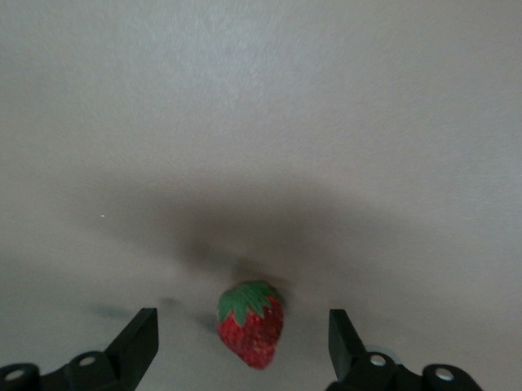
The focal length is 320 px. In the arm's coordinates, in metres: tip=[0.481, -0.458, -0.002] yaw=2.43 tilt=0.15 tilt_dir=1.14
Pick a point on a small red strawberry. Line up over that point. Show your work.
Small red strawberry: pixel (249, 307)
Going straight down, the gripper lands at: (243, 318)
Error right in the image ≈ 0.004 m
Error up in the image ≈ 0.015 m
Image right, in the arm's axes = (cos(yaw), sin(yaw)) = (cos(2.43), sin(2.43)) = (-0.757, 0.653)
Image up, in the arm's axes = (-sin(yaw), cos(yaw)) = (-0.653, -0.757)
Move = error right × image right + error up × image up = 0.004 × (-0.757, 0.653) + 0.015 × (-0.653, -0.757) = (-0.013, -0.009) m
New position = tip + move = (0.481, -0.458) + (-0.013, -0.009) = (0.468, -0.467) m
Distance to move = √((-0.013)² + (-0.009)²) = 0.016 m
Lined up to begin with (within 0.02 m)? 0.016 < 0.02, so yes
